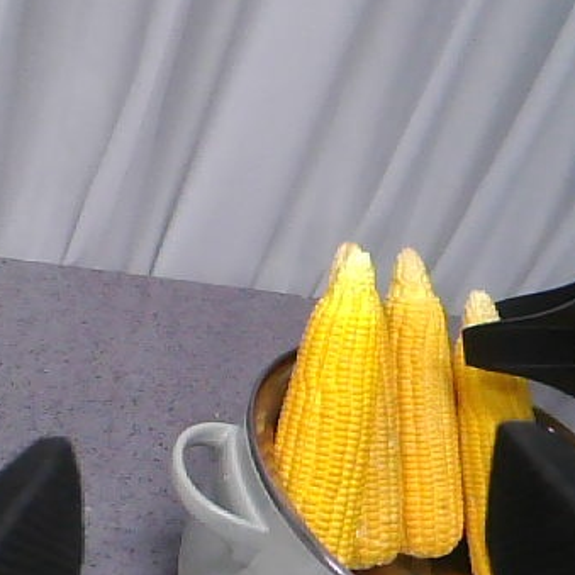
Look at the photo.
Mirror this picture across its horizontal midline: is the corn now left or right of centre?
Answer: right
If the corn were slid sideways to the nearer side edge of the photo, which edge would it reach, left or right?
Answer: right
